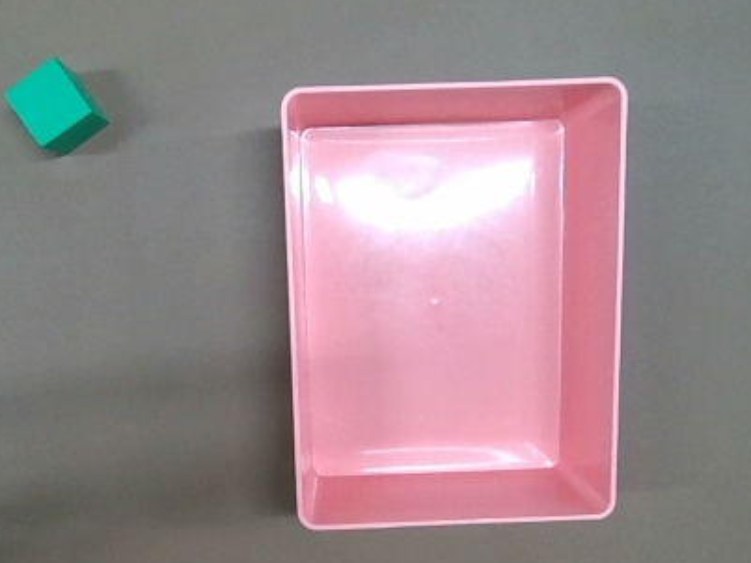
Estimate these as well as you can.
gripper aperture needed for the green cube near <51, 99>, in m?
0.053 m
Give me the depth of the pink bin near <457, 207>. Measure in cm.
60.6 cm
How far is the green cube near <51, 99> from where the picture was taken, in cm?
54.5 cm
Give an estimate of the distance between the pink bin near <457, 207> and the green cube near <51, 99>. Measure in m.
0.333 m
